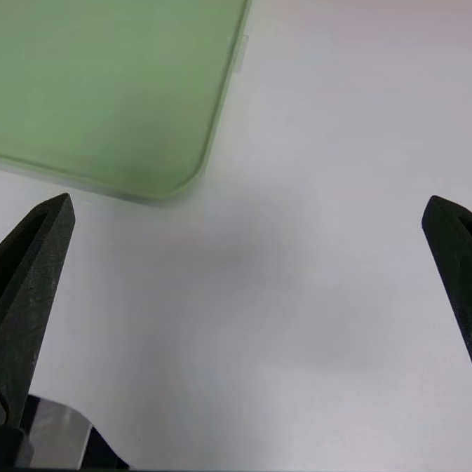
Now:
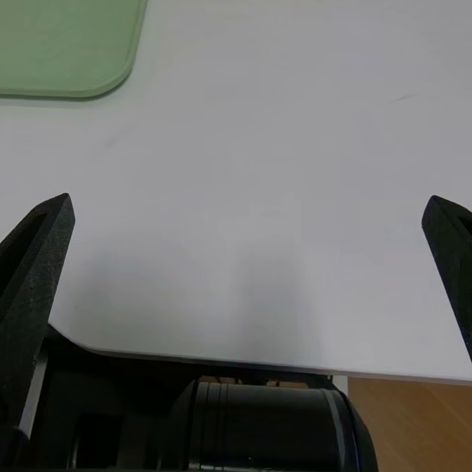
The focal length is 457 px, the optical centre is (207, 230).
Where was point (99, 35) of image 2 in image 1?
[174, 113]
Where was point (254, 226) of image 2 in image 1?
[302, 376]
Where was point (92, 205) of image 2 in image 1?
[151, 324]
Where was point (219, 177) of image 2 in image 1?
[276, 314]
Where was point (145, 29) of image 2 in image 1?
[224, 112]
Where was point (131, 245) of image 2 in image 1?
[183, 373]
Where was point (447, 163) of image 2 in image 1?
out of view
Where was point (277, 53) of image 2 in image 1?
[361, 168]
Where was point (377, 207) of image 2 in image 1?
[426, 377]
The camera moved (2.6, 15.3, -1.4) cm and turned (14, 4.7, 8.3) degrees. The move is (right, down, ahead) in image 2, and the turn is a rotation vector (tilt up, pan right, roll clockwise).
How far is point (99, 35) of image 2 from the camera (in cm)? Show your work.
In image 1: (174, 113)
Lens distortion: small
Corrected for the turn = (174, 113) rotated by (-14, -4.7, -8.3) degrees = (129, 235)
Disparity in y = 235 − 35 = 200 px
Pixels from centre = 235 − 230 = 5 px
Depth = (focal length × move down − pixels from centre × move ahead) ÷ disparity = (457 × 15.3 − 5 × (-1.4)) ÷ 200 = (6992.1 − (-7)) ÷ 200 = 6999.1 ÷ 200 = 35.0 cm
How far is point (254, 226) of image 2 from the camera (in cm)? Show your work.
In image 1: (302, 376)
Lens distortion: small
Corrected for the turn = (302, 376) rotated by (-14, -4.7, -8.3) degrees = (302, 493)
Disparity in y = 493 − 226 = 267 px
Pixels from centre = 493 − 230 = 263 px
Depth = (focal length × move down − pixels from centre × move ahead) ÷ disparity = (457 × 15.3 − 263 × (-1.4)) ÷ 267 = (6992.1 − (-368.2)) ÷ 267 = 7360.3 ÷ 267 = 27.6 cm
